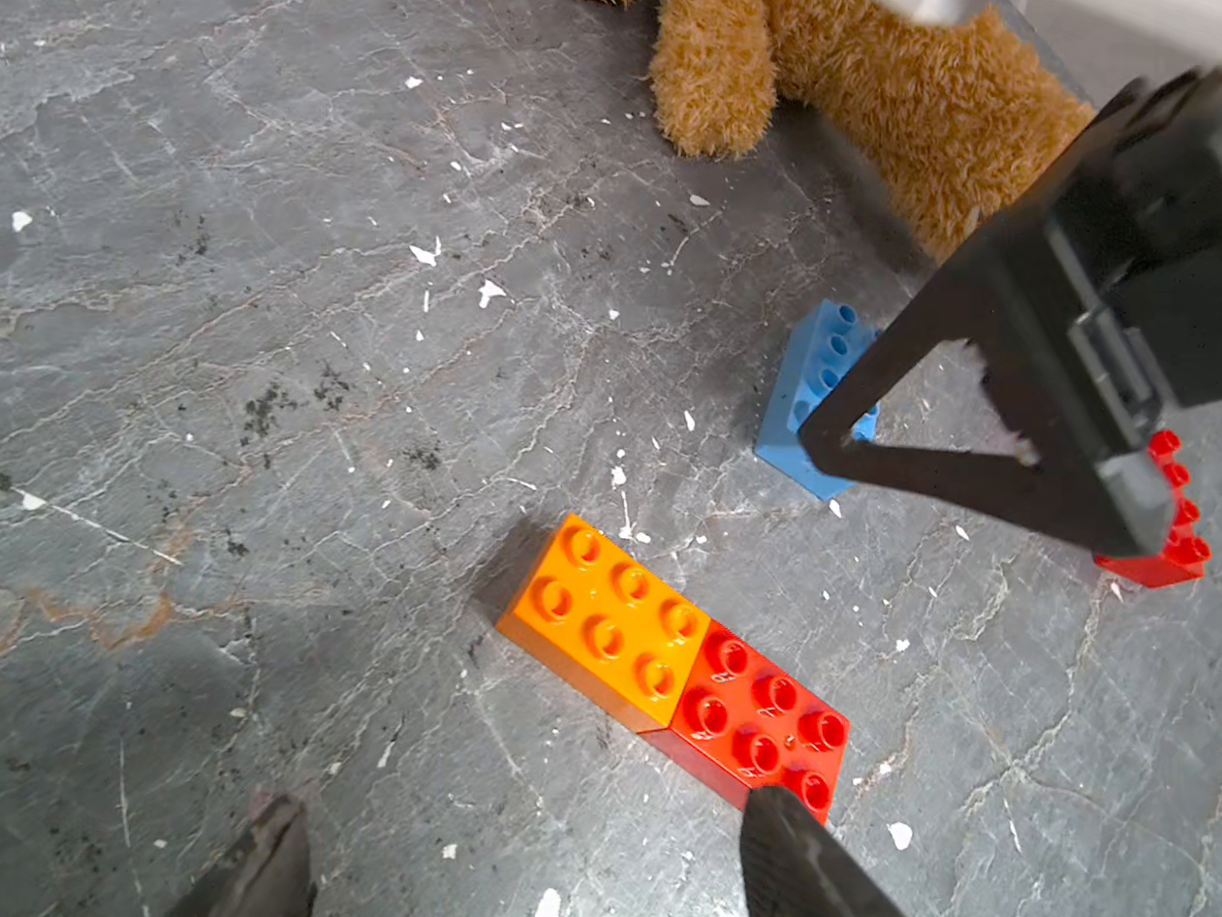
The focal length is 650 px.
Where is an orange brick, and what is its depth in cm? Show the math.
Position in the image: (596, 617)
Edges: (533, 568), (683, 683)
Size in the image = √((683 - 533)² + (683 - 568)²) = 189 px
Physical size ≈ 4.7 cm
Distance from the camera = focal length · physical size / size in the image = 650 · 4.7 / 189 = 16.2 cm
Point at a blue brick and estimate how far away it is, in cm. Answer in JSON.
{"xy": [829, 339], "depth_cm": 23.6}
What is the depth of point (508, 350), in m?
0.218
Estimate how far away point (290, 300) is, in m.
0.199
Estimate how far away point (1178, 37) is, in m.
0.119
